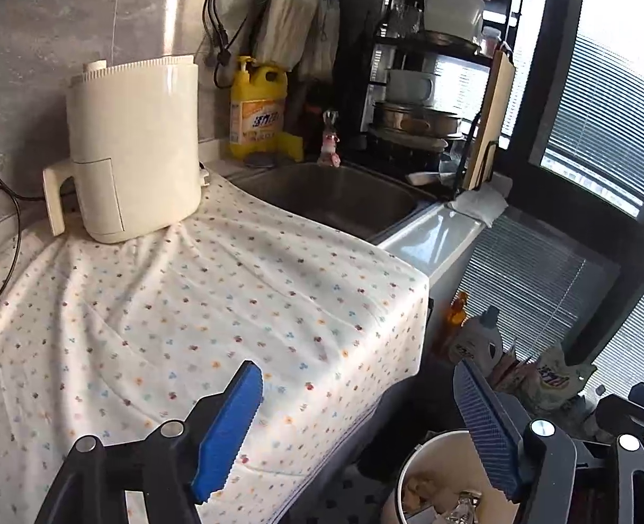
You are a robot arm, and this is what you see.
[request] Identify the one closer to the camera: the dish rack seen at x=431, y=100 or the floral cloth seen at x=171, y=312.
A) the dish rack
B) the floral cloth
[reply] B
[request] Identify the one closer to the camera: the yellow detergent jug seen at x=257, y=111 or the surface at x=140, y=127.
A) the yellow detergent jug seen at x=257, y=111
B) the surface at x=140, y=127
[reply] B
[request] Identify the one closer to the camera: the steel sink seen at x=336, y=195 or the surface at x=294, y=397.
A) the steel sink seen at x=336, y=195
B) the surface at x=294, y=397
[reply] B
[request] Identify the one closer to the camera: the surface at x=461, y=341 or the cream air fryer seen at x=134, y=148.
A) the surface at x=461, y=341
B) the cream air fryer seen at x=134, y=148
[reply] B
[request] Identify the one closer to the camera: the surface at x=447, y=383 or the surface at x=488, y=17.
A) the surface at x=447, y=383
B) the surface at x=488, y=17
[reply] B
[request] Identify the one closer to the camera: the surface at x=154, y=459 or the surface at x=170, y=80.
A) the surface at x=154, y=459
B) the surface at x=170, y=80
[reply] A
